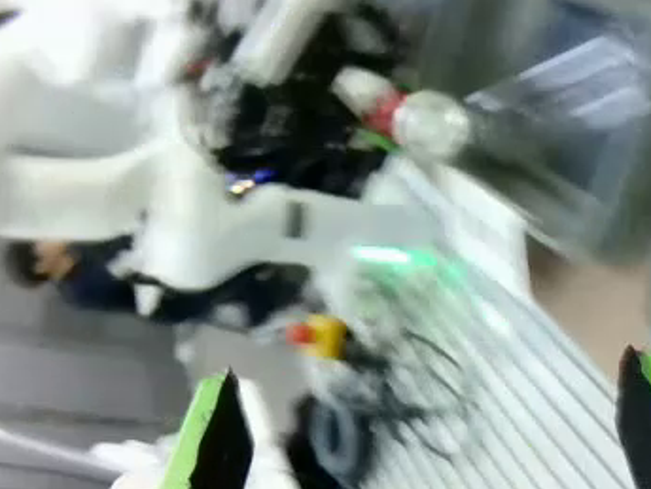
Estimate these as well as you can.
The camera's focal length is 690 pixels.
Find the difference in distance from the camera, pixel <320, 253> versus pixel <332, 114>.
(A) 87.1 centimetres
(B) 49.7 centimetres
=> B
how much deeper in the frame is pixel <70, 368> than pixel <648, 52>
(A) 717.8 centimetres
(B) 364.7 centimetres
(C) 2780.1 centimetres
(D) 1412.6 centimetres
=> B
Checking: how far is pixel <477, 224> from my camera right now?
(A) 7.6 centimetres
(B) 61.9 centimetres
(C) 15.2 centimetres
(D) 30.7 centimetres
=> B
How far into the scene is pixel <313, 76>, counting from the camera?
(A) 51.7 centimetres
(B) 112.3 centimetres
=> A
From where this photo was taken, how far away is pixel <326, 19>?
(A) 22.3 centimetres
(B) 33.5 centimetres
(C) 14.9 centimetres
(D) 50.2 centimetres
=> D
How long would a straight line from pixel <332, 114> to pixel <648, 52> be?
(A) 16.0 centimetres
(B) 27.9 centimetres
=> B
